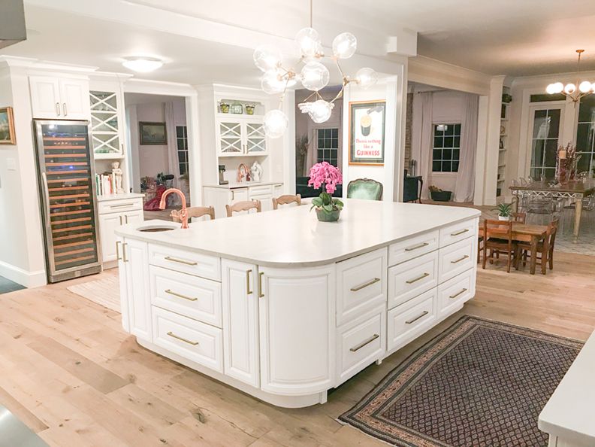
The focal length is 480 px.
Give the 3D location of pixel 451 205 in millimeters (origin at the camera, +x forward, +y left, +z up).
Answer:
(10664, -3418, 409)

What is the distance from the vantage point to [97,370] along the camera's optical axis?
3.19 meters

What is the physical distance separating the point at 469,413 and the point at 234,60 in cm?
405

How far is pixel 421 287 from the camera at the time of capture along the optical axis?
3.44 metres

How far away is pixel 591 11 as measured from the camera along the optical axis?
16.0 ft

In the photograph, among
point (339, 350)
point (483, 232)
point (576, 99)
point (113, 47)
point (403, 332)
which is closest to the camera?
point (339, 350)

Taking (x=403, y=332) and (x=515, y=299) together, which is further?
(x=515, y=299)

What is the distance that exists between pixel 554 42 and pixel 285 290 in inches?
234

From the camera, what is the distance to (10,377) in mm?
3125

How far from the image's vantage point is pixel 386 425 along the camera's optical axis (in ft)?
8.29

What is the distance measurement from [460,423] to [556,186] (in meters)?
5.94

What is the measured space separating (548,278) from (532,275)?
0.60 feet

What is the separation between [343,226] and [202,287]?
118 cm

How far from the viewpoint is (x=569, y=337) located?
365 centimetres

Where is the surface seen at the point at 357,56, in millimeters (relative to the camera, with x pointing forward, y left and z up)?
(5203, -656, 1814)

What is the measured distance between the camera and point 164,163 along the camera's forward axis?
11.5m

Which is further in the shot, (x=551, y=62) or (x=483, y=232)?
(x=551, y=62)

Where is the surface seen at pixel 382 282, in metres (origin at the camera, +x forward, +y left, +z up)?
(3.03, -0.54, -0.37)

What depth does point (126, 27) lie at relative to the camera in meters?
3.48

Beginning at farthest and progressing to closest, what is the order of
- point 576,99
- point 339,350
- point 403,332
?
point 576,99 → point 403,332 → point 339,350

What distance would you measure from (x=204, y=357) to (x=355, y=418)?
98 cm

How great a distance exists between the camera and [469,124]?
11.0 meters

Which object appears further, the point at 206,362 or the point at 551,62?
the point at 551,62
